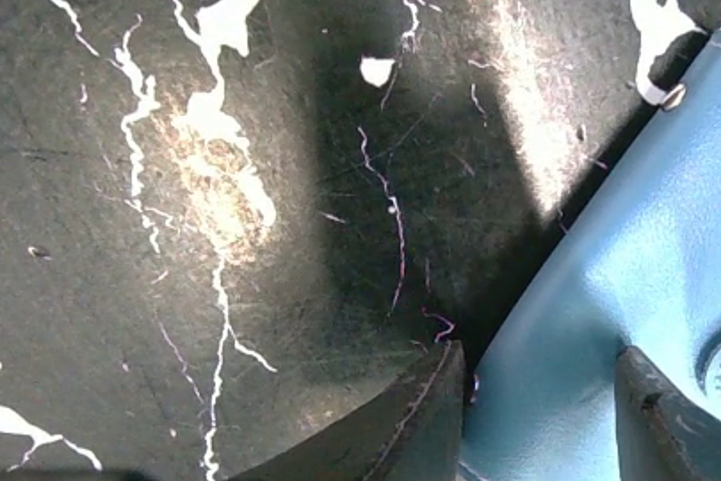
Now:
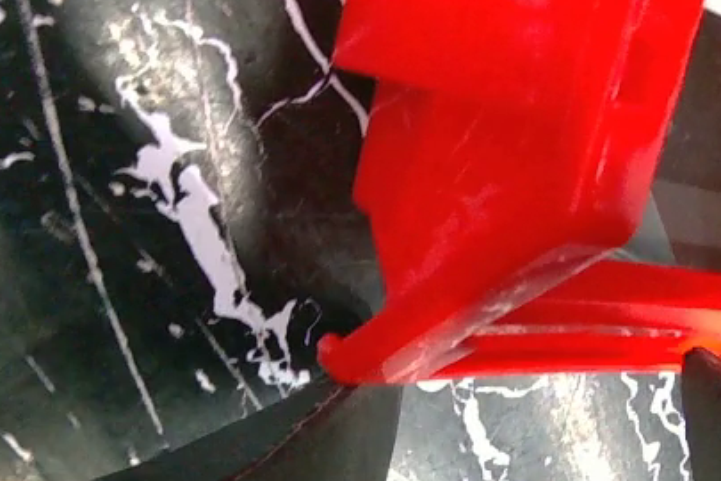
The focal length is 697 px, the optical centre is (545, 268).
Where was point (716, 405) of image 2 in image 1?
on the gripper
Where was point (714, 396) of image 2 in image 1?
on the gripper
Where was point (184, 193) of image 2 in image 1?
out of view
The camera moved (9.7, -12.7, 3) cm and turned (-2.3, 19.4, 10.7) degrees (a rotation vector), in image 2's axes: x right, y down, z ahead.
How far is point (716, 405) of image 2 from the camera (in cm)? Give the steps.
Match in image 1: it moves with the camera, so can't triangulate
Depth by eye ≈ 11.9 cm
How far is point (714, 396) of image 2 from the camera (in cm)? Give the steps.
Match in image 1: it moves with the camera, so can't triangulate
Depth by eye ≈ 12.1 cm
